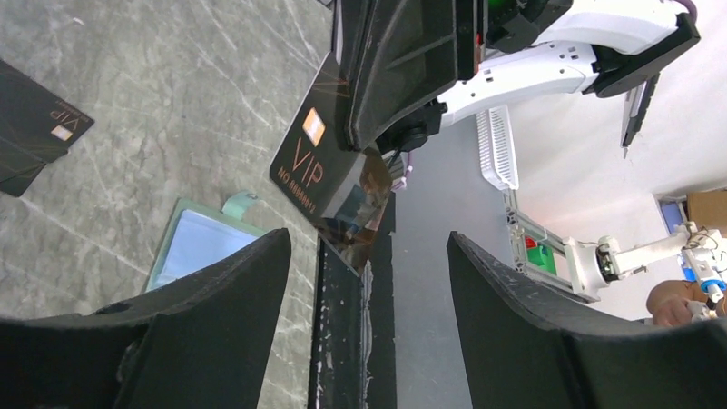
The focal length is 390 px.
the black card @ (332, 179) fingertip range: 1.0 in
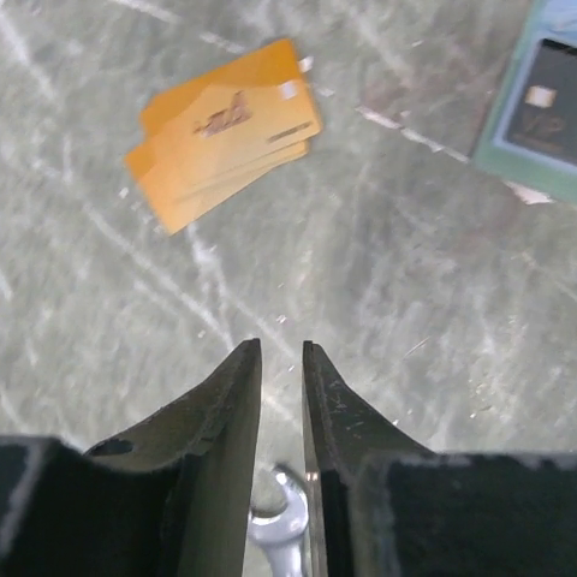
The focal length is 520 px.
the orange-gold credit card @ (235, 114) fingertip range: 7.3 in
